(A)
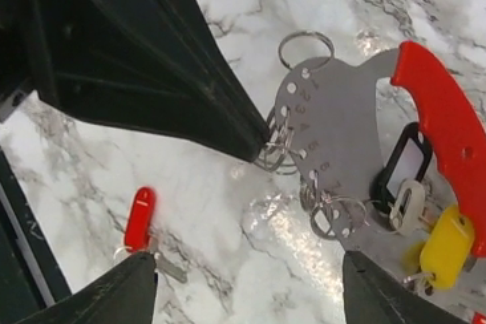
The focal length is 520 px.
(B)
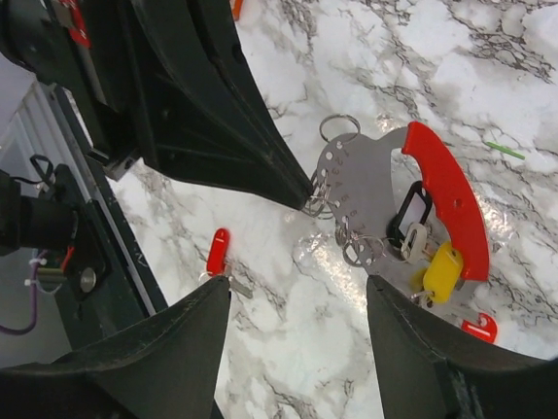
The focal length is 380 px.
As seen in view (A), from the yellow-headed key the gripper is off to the left.
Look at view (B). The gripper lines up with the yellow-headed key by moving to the right.
